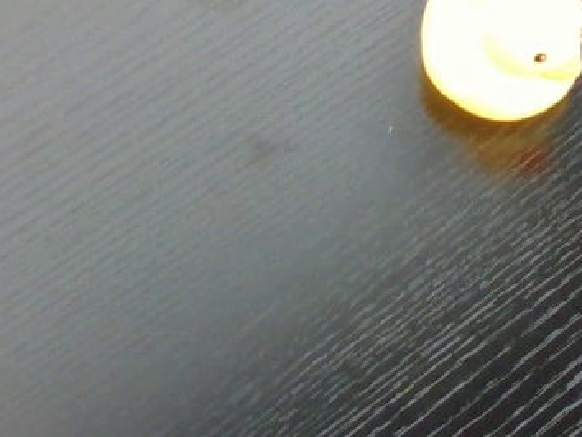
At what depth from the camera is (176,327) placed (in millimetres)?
290

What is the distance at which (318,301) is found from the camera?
0.29 meters

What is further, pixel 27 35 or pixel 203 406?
pixel 27 35

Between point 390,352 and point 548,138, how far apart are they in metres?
0.09

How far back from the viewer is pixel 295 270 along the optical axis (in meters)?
0.30

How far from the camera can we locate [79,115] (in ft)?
1.07

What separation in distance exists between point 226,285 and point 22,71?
4.19 inches

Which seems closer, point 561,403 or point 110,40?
point 561,403

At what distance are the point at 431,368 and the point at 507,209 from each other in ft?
0.18

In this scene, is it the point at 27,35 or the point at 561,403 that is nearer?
the point at 561,403

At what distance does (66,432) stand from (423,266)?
11.3 cm

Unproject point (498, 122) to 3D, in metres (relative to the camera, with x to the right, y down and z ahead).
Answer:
(0.064, -0.030, 0.313)

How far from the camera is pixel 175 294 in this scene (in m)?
0.29

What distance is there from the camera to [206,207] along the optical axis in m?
0.31

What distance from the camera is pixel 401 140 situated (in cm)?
31.4

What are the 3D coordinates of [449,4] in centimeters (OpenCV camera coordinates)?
(4.8, -6.5, 31.2)

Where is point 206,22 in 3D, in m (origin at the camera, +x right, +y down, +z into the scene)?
(-0.028, -0.066, 0.341)

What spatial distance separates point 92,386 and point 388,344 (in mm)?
85

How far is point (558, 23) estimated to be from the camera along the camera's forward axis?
27.7 centimetres

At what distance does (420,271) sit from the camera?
292 millimetres

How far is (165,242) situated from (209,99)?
5.3cm
